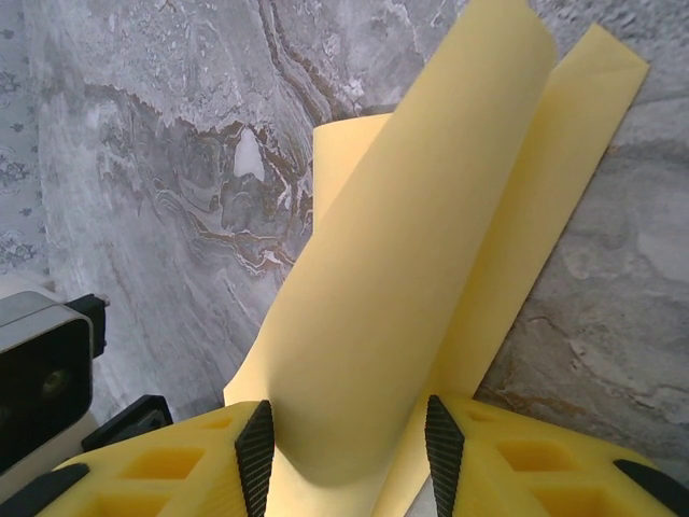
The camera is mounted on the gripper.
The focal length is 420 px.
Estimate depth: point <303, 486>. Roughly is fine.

99 millimeters.

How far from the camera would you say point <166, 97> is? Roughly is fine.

201 millimeters.

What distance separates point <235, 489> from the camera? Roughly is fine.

69 millimeters.

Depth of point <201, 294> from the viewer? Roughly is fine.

194 millimeters.

